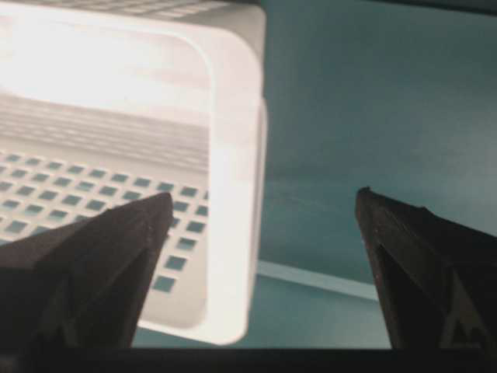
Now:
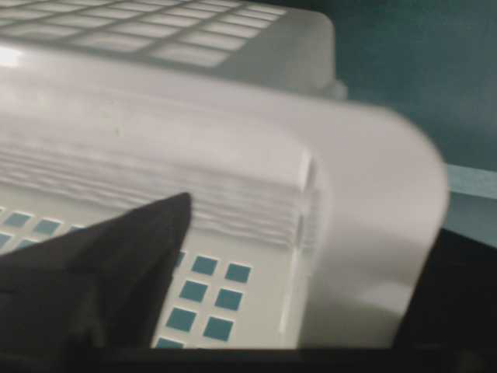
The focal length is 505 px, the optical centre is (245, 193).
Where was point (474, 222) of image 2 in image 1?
[347, 303]
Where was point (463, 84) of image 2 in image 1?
[331, 233]
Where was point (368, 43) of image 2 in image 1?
[280, 210]
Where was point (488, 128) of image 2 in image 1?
[347, 255]
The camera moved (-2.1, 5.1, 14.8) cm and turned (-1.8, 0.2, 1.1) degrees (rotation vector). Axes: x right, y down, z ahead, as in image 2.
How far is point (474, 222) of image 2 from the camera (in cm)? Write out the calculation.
In image 1: (347, 303)
Lens distortion: small
With the camera's turn undone = (347, 303) rotated by (1.8, -0.2, -1.1) degrees = (346, 284)
Parallax in x = 346 - 474 = -128 px
Pixels from centre = 346 - 245 = 101 px
Depth = (focal length * move right - pixels from centre * move ahead) / parallax = (505 * (-2.1) - 101 * 14.8) / (-128) = (-1060.5 - 1494.8) / (-128) = -2555.3 / (-128) = 20.0 cm
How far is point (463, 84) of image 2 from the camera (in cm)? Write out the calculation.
In image 1: (331, 233)
Lens distortion: small
With the camera's turn undone = (331, 233) rotated by (1.8, -0.2, -1.1) degrees = (330, 215)
Parallax in x = 330 - 463 = -133 px
Pixels from centre = 330 - 245 = 85 px
Depth = (focal length * move right - pixels from centre * move ahead) / parallax = (505 * (-2.1) - 85 * 14.8) / (-133) = (-1060.5 - 1258) / (-133) = -2318.5 / (-133) = 17.4 cm
